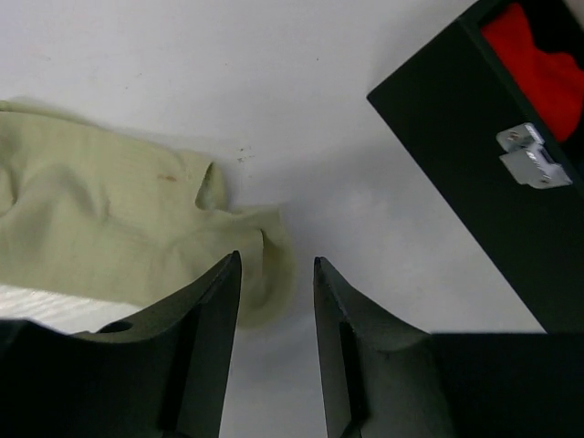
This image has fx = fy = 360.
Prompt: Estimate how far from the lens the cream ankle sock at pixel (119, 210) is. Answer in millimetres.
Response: 160 mm

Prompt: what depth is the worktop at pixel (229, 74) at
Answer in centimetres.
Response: 18 cm

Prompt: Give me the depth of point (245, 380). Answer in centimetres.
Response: 18 cm

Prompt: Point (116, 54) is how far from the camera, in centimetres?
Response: 17 cm

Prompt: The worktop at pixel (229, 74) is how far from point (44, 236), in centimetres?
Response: 12 cm

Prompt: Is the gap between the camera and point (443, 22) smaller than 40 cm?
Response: yes

